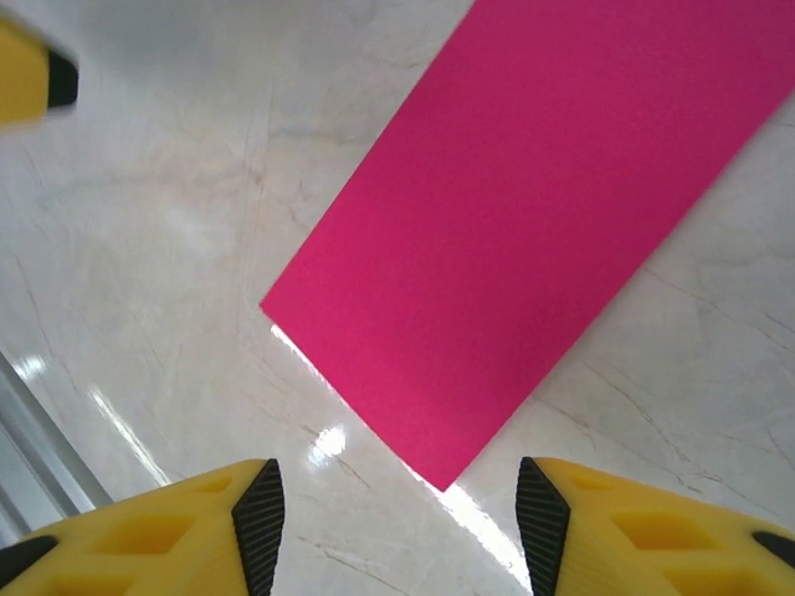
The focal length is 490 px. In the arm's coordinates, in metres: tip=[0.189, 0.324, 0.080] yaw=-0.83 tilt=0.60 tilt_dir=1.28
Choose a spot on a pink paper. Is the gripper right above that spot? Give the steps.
Pink paper: at (567, 124)
Going straight down, the gripper lands at: (470, 416)
Offset right in the picture ≈ 0.032 m
Offset up in the picture ≈ 0.091 m
Picture right, in the arm's axes = (cos(yaw), sin(yaw)) = (cos(-0.83), sin(-0.83)) = (0.675, -0.738)
Picture up, in the arm's axes = (-sin(yaw), cos(yaw)) = (0.738, 0.675)
Move = offset right · picture right + offset up · picture up = 0.032 · (0.675, -0.738) + 0.091 · (0.738, 0.675) = (0.089, 0.038) m
Target = tip + move = (0.189, 0.324) + (0.089, 0.038) = (0.278, 0.362) m
Length of the move = √(0.089² + 0.038²) = 0.097 m
Lined up (within 0.02 m)? 0.097 ≥ 0.02, so no
